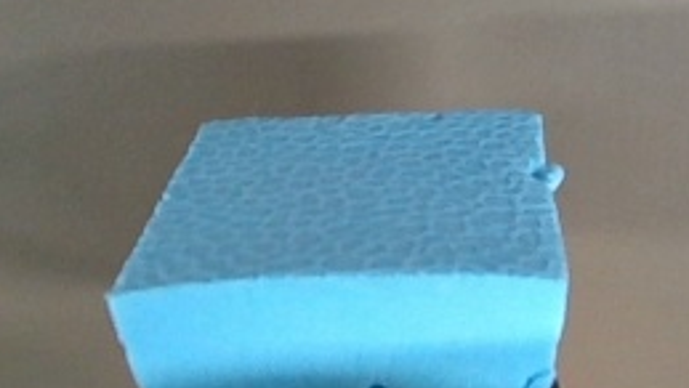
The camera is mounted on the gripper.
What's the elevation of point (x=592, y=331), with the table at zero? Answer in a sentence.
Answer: It's 0.000m up.
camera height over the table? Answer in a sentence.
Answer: It's 0.242m up.
